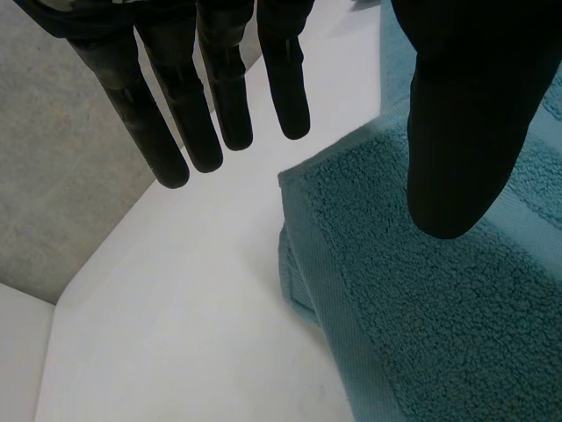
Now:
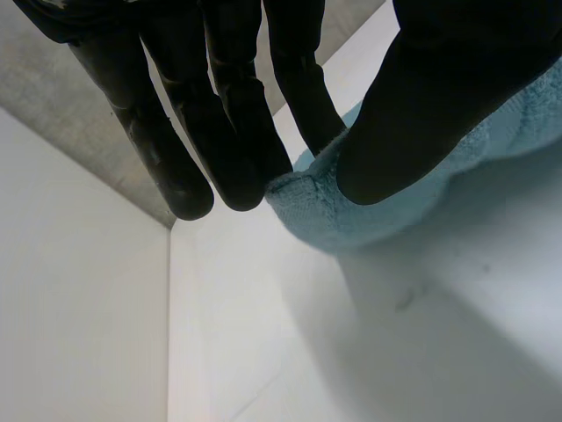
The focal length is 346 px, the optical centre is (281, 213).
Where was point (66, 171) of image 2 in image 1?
out of view
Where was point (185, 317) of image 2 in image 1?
out of view
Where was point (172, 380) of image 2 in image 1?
out of view
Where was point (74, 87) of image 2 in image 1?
out of view
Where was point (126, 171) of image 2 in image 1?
out of view
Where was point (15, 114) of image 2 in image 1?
out of view
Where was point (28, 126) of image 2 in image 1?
out of view
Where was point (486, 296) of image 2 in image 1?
out of view
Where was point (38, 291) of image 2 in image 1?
out of view
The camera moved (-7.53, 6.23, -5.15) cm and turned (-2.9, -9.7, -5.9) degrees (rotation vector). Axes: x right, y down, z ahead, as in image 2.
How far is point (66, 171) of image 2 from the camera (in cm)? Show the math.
In image 1: out of view, so can't triangulate
Depth by eye ≈ 60.0 cm
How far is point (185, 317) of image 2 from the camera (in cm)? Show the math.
In image 1: out of view, so can't triangulate
Depth by eye ≈ 46.8 cm
